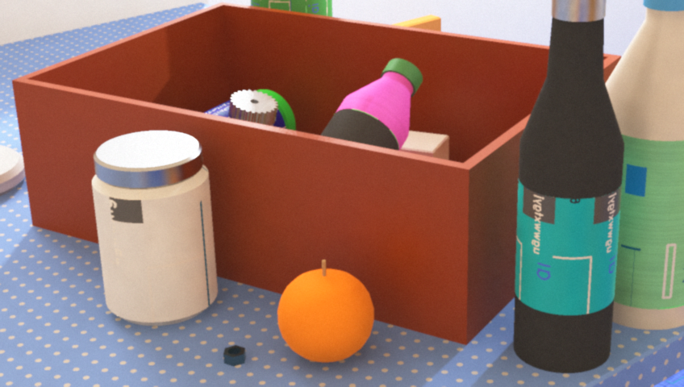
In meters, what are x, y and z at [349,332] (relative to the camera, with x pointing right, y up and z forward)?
(0.005, -0.083, 0.723)

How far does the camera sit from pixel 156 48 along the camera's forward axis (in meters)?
1.03

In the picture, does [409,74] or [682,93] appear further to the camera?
[409,74]

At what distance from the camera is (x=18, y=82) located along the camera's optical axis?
0.90m

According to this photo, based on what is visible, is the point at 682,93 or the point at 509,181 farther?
the point at 509,181

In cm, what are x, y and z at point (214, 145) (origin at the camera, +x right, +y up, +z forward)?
(-8.6, 3.3, 81.7)

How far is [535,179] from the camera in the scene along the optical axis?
0.69 meters

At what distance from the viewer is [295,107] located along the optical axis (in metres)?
1.09

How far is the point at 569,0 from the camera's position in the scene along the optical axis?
656 millimetres

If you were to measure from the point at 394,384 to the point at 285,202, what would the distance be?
0.15 m

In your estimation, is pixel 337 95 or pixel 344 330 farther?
pixel 337 95

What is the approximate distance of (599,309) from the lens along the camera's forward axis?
71.8cm

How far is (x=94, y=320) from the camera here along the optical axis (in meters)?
0.81

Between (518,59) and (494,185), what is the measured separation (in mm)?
231

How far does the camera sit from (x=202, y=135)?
821 mm

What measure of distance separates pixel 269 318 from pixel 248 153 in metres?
0.11

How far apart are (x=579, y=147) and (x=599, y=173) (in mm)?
20

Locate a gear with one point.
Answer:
(253,107)

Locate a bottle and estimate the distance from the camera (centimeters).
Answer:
(569,202), 68.5 centimeters
